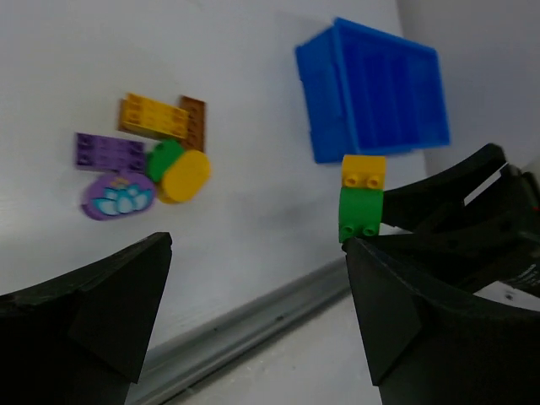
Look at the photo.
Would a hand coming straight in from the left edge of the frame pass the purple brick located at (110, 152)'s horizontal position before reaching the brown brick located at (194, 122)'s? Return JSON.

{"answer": "yes"}

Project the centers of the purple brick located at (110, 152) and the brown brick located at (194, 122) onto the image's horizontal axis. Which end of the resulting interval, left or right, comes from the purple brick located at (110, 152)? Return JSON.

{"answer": "left"}

